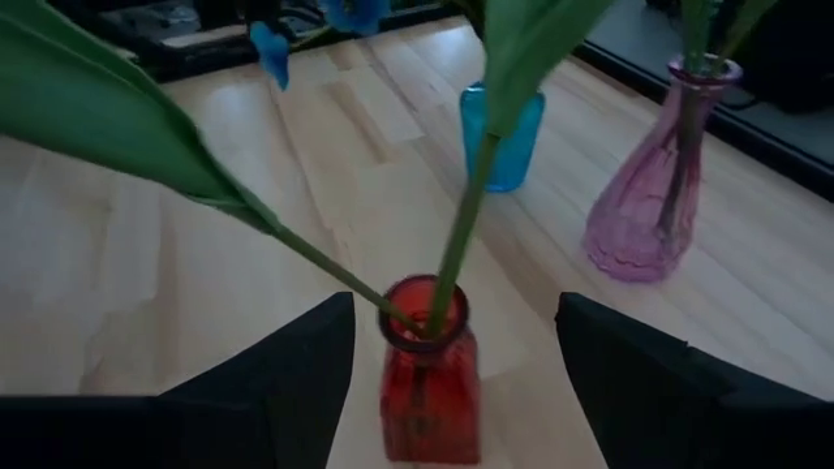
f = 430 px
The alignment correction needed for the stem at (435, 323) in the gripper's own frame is 0.2 in to the left and 1.3 in down.
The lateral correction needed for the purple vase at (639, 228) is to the right.
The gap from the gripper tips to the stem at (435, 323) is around 2.3 in.
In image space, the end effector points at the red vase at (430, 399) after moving down.
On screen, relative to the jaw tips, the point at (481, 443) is lower.
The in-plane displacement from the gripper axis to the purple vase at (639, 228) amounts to 5.2 in to the right and 1.4 in down.
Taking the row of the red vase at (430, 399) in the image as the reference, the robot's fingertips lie above it.
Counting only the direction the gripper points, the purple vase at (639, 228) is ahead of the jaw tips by 6.5 in.
